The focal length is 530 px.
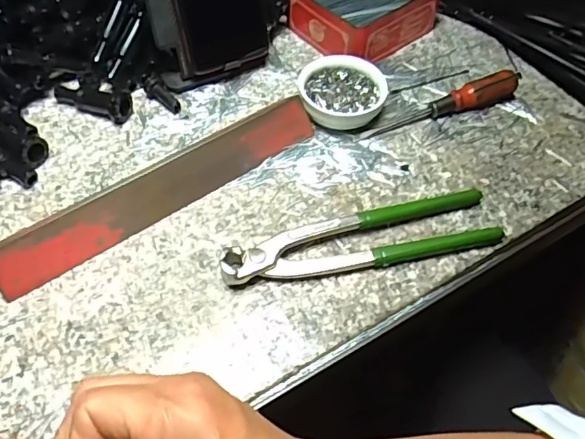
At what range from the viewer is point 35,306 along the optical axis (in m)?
0.348

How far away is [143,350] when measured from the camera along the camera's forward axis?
334 millimetres

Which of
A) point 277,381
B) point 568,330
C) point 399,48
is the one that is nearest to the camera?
point 277,381

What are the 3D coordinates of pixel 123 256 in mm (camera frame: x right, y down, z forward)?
(-119, 26, 372)

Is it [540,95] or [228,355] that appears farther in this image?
[540,95]

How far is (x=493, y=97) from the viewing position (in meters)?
0.473

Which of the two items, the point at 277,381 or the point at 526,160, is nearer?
the point at 277,381

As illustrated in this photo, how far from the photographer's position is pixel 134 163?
0.423m

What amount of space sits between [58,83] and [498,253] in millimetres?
395

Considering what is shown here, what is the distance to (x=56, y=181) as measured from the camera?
40.9 centimetres

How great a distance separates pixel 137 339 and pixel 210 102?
0.732 ft

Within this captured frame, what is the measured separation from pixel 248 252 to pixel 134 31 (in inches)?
9.41

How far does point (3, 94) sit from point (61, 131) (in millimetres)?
57

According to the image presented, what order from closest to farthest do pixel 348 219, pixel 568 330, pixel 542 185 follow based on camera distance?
pixel 348 219, pixel 542 185, pixel 568 330

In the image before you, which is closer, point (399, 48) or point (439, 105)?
point (439, 105)

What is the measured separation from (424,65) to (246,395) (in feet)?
1.151

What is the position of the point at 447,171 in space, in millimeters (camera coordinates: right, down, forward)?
(124, -38, 433)

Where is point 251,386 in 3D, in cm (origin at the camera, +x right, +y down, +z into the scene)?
(-2.5, 10.1, 32.4)

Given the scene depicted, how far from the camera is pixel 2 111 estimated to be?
1.415 feet

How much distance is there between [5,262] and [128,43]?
0.722 ft

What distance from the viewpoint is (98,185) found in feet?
1.343

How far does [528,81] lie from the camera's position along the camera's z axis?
0.503m

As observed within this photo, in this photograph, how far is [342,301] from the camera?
1.182 ft
